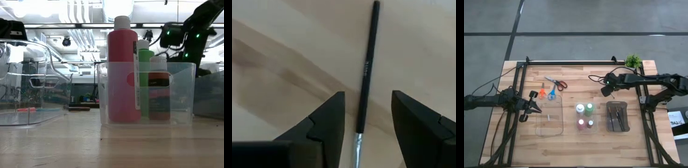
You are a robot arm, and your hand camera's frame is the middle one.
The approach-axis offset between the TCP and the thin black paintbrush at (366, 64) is 2.1in.
